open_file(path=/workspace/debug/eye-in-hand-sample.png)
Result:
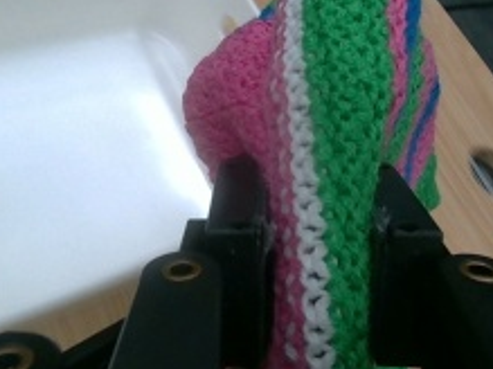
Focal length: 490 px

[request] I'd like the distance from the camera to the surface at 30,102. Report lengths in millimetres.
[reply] 323 millimetres
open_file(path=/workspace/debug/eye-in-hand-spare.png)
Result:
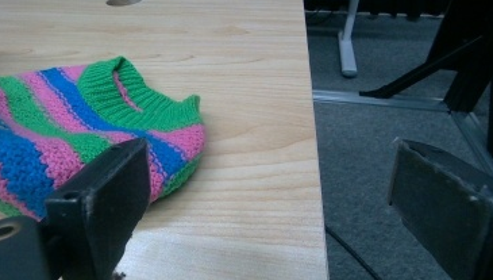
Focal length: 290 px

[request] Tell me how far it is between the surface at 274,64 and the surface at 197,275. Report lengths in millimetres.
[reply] 197 millimetres
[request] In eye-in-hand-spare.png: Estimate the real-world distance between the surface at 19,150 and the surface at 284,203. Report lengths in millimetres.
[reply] 124 millimetres
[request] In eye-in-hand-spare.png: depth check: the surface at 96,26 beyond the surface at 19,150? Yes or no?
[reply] Yes
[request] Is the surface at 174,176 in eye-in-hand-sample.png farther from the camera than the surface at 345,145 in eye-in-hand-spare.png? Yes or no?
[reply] No
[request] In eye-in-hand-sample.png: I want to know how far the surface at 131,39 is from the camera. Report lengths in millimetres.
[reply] 368 millimetres
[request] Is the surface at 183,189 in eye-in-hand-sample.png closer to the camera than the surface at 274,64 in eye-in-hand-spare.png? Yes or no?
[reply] No
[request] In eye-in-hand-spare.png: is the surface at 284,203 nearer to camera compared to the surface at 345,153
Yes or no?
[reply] Yes
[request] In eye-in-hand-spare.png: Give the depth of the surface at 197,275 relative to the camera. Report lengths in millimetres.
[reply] 127 millimetres
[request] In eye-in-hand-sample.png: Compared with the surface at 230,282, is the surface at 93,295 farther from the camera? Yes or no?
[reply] Yes
